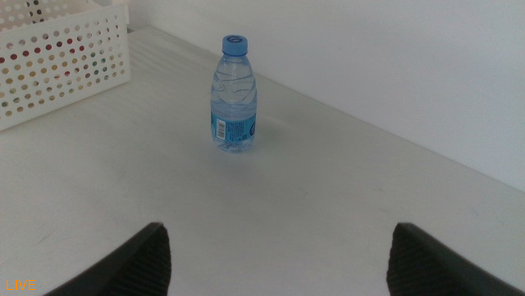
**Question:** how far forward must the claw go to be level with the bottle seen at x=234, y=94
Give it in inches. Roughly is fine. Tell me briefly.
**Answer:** 15 in more.

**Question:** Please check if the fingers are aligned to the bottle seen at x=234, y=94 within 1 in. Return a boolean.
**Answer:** False

